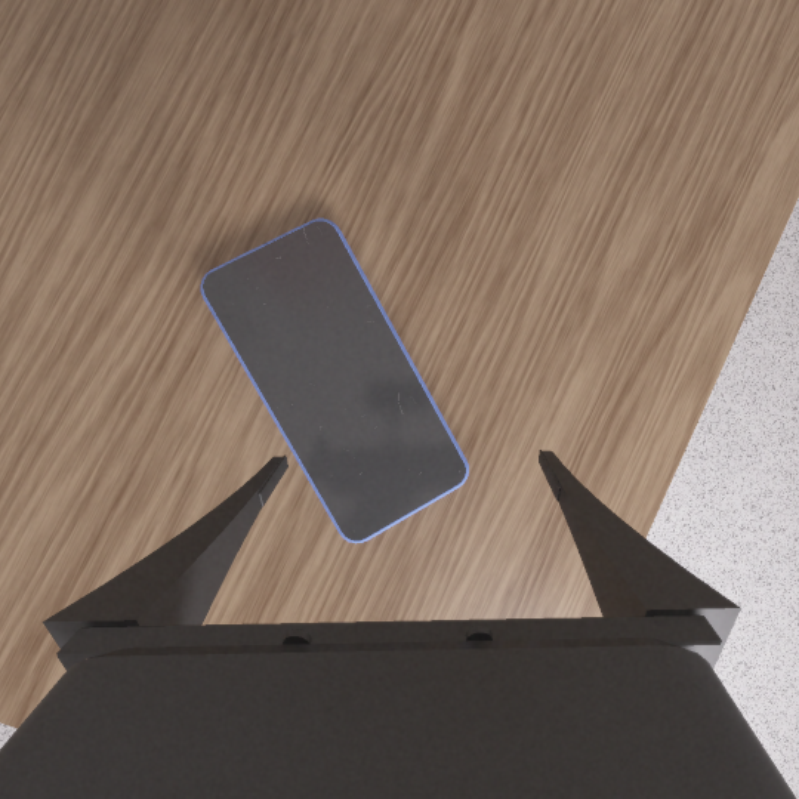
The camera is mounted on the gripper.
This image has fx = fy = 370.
My fingers reach the phone once I move 4.1 centimeters to the left, 1.5 centimeters up and 4.9 centimeters forward.
Viewed through the wrist-mounted camera, pixel column 315, row 345 is displaced vertically from the gripper's boresight by 3.1 centimeters up.
The sideways and vertical offset from the gripper's axis to pixel column 201, row 201 is 10.9 centimeters to the left and 9.8 centimeters up.
Relative to my fingers, pixel column 315, row 345 is on my left.
